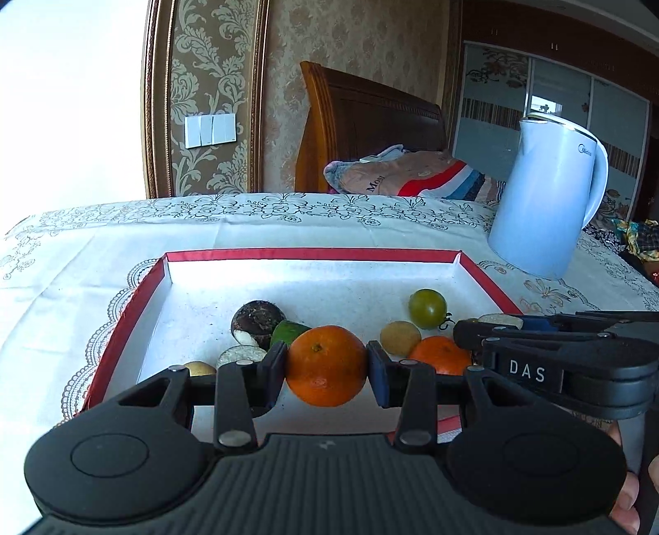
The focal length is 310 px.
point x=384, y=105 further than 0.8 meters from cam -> yep
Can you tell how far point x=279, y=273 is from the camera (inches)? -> 11.7 inches
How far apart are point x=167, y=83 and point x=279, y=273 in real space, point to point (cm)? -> 66.9 centimeters
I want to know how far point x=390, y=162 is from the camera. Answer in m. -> 1.268 meters
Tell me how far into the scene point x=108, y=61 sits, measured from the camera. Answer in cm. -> 46.4 centimeters
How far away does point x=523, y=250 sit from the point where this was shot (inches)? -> 15.0 inches
